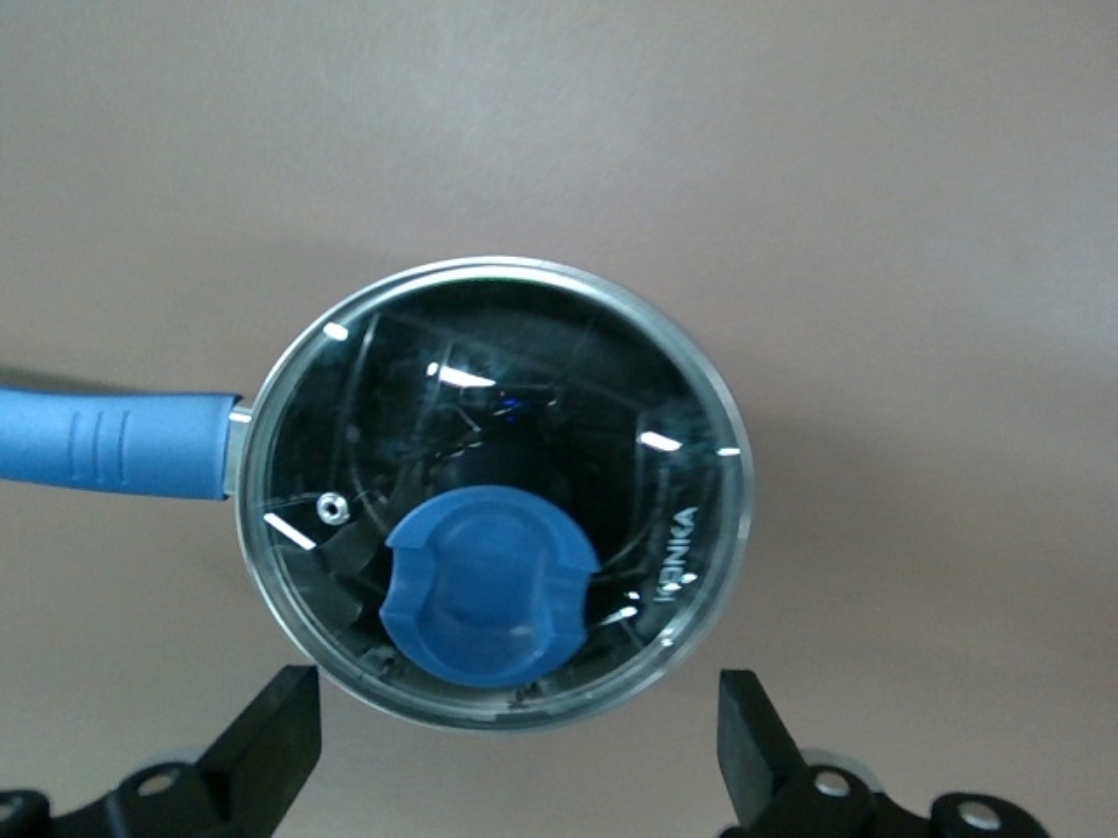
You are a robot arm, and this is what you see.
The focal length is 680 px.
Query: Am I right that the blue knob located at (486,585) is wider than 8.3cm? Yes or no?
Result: No.
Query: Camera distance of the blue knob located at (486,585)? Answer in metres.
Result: Approx. 0.193m.
